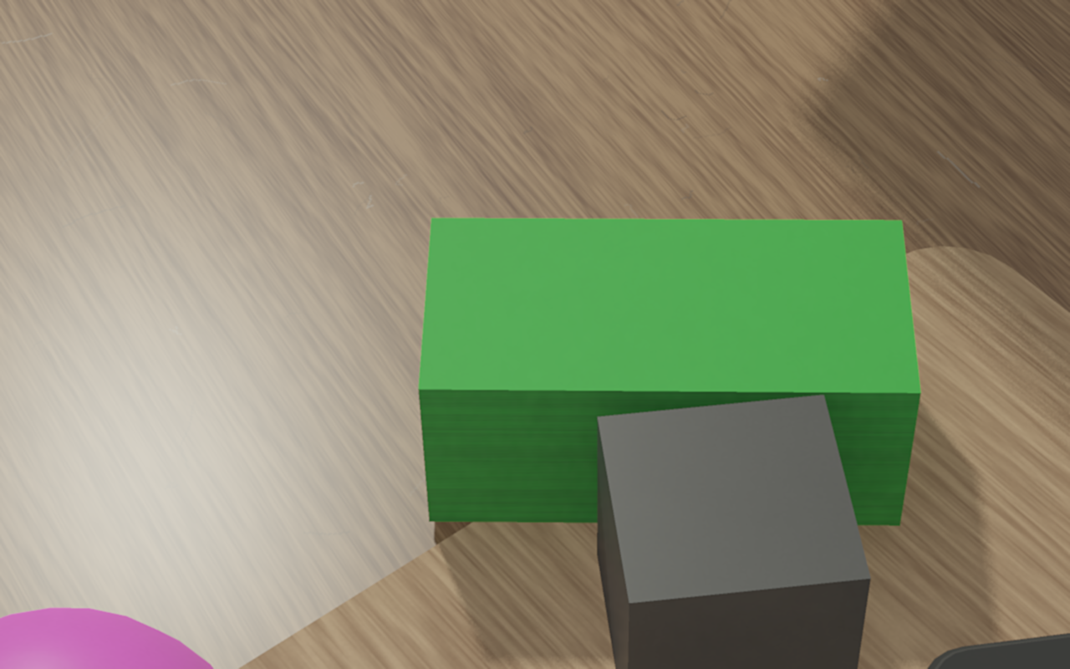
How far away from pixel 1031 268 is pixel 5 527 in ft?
0.71

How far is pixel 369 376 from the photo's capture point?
48.2 cm

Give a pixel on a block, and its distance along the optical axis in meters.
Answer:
[654, 344], 0.431 meters

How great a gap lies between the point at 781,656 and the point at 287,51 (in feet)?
0.69

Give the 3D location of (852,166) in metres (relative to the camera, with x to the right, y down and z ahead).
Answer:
(0.069, -0.037, 0.521)

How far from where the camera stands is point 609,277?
0.44m

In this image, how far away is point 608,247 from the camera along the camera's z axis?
0.45 m

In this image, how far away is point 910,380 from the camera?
424mm

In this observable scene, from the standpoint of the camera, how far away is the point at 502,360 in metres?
0.43

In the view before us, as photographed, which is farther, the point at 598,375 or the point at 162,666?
the point at 598,375

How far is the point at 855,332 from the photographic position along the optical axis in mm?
432

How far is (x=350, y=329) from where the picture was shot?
49.1 cm

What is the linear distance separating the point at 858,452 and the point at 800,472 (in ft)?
0.10

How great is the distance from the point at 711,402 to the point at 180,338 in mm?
123

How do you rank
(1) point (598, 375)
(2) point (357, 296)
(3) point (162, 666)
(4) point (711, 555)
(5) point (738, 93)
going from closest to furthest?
(3) point (162, 666) < (4) point (711, 555) < (1) point (598, 375) < (2) point (357, 296) < (5) point (738, 93)

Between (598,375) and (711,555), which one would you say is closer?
(711,555)

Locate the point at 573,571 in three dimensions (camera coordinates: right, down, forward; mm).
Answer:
(7, 44, 445)

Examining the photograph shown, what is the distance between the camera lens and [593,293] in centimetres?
44.0
